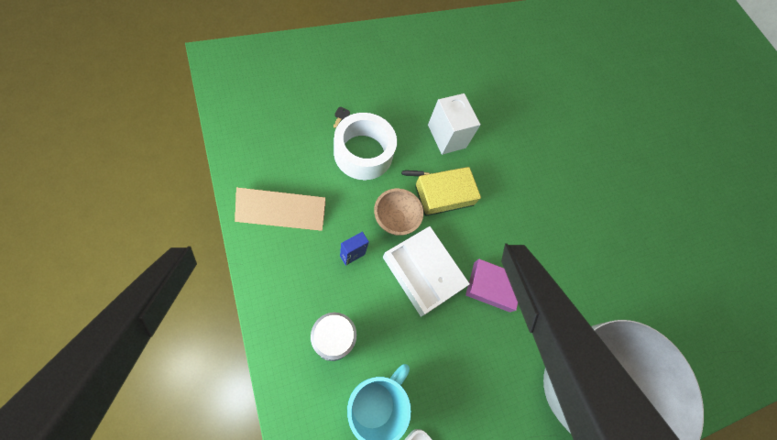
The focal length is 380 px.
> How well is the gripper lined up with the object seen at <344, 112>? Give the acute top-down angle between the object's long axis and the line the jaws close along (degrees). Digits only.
66
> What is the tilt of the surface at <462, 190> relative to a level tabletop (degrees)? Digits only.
0
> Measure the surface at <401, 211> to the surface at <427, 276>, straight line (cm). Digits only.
12
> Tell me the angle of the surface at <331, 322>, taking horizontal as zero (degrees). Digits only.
0
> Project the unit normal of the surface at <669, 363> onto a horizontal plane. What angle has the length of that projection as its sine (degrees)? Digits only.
85
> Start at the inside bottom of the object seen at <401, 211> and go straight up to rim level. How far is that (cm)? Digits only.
3
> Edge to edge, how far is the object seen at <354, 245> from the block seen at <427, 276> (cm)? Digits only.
3
